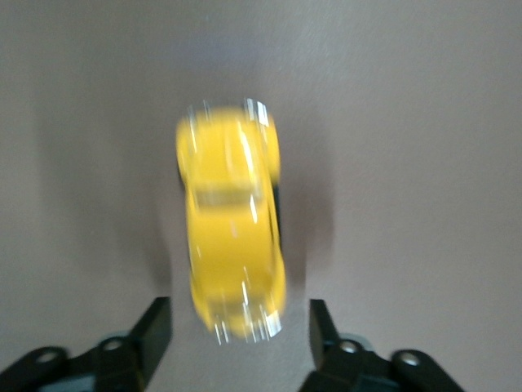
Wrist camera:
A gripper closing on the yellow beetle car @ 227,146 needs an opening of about 4 centimetres.
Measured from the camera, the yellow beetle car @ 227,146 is 12 centimetres away.
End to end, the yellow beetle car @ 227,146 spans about 12 centimetres.
